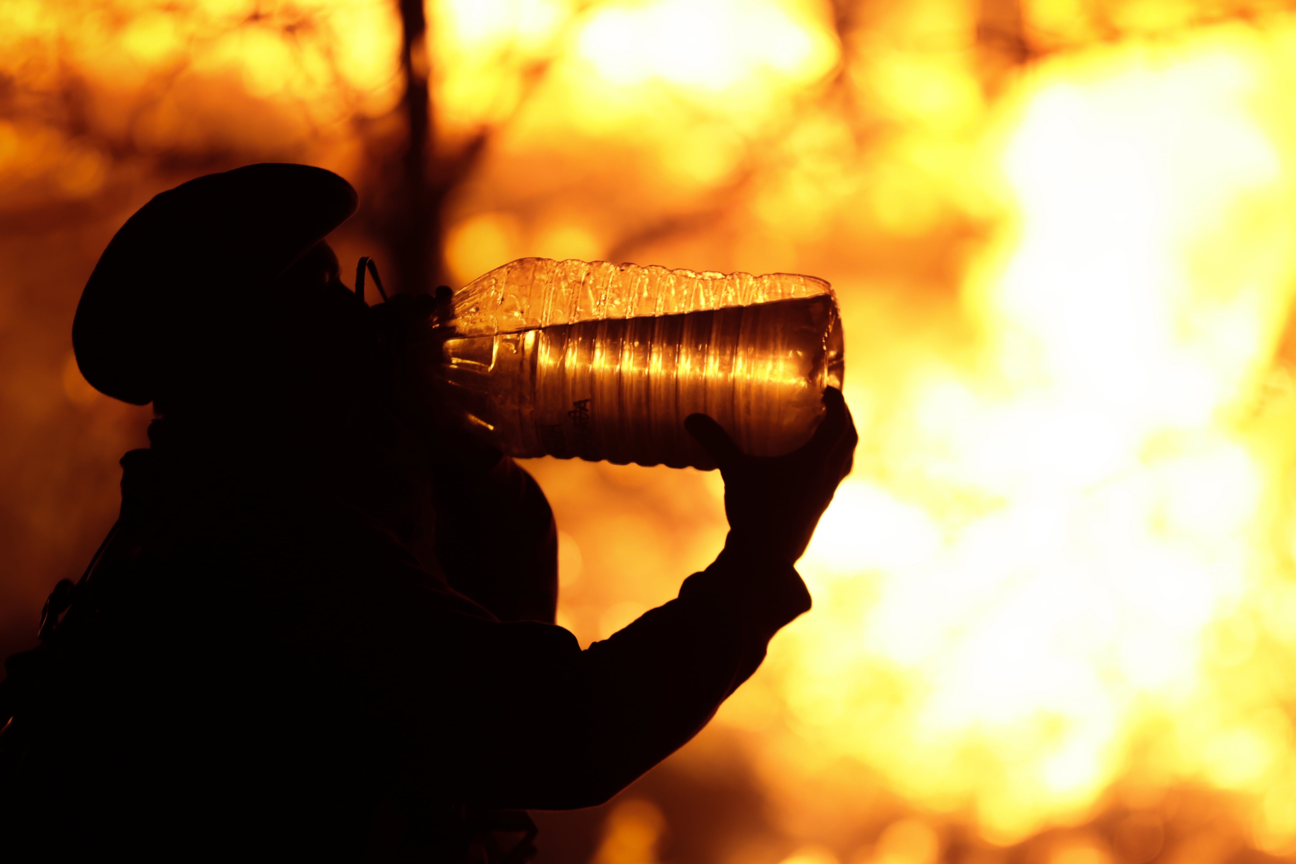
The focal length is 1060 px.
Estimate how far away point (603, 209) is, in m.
1.054
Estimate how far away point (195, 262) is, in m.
0.557
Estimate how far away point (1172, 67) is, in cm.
95.7
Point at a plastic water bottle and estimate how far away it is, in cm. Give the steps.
Pixel: (639, 359)
Edge pixels: (441, 359), (841, 359)
Size in pixels = 841 − 441 = 400 px
True size ≈ 28.0 cm
Distance from the camera = focal length × true size / size in pixels = 1060 × 28.0 / 400 = 74.2 cm
